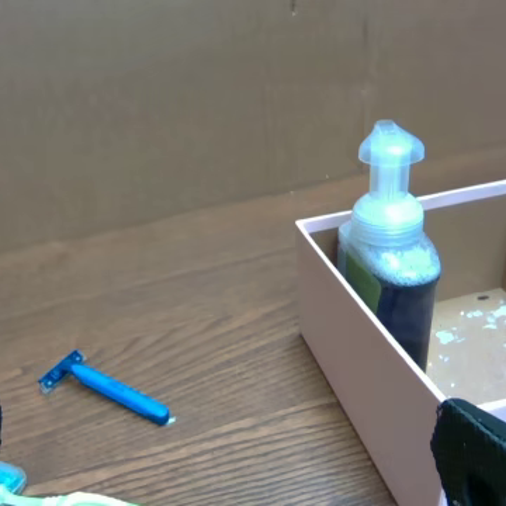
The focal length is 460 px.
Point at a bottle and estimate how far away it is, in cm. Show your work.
Location: (390, 266)
Edge pixels: (338, 241), (432, 246)
Size in pixels = √((432 − 338)² + (246 − 241)²) = 94 px
Real size ≈ 5.8 cm
Depth = focal length × real size / size in pixels = 460 × 5.8 / 94 = 28.4 cm
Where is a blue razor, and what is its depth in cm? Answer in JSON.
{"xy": [96, 380], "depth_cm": 33.9}
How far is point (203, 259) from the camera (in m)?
0.512
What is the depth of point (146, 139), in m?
0.572
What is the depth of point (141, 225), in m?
0.611
